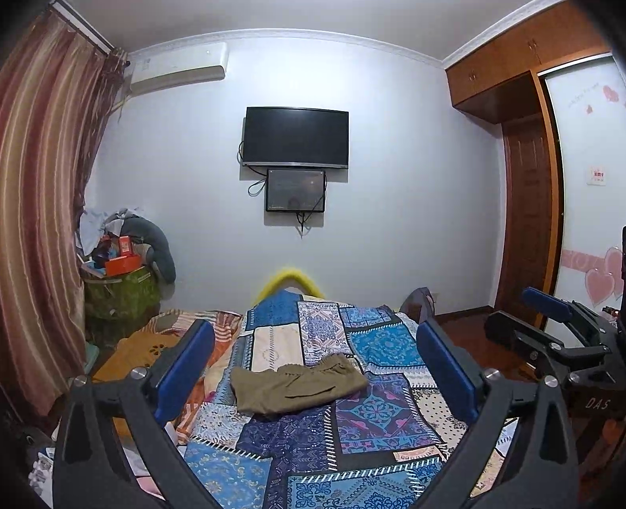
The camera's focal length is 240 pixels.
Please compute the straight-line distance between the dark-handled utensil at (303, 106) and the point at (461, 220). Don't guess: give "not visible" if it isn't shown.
not visible

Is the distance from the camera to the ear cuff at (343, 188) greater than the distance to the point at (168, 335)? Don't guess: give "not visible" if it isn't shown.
not visible

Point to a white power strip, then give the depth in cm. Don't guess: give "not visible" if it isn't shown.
not visible

Where in the image do you see the olive pants, and how far from the camera (in cm)? Don't guess: give "not visible" if it isn't shown.
(296, 386), 53 centimeters

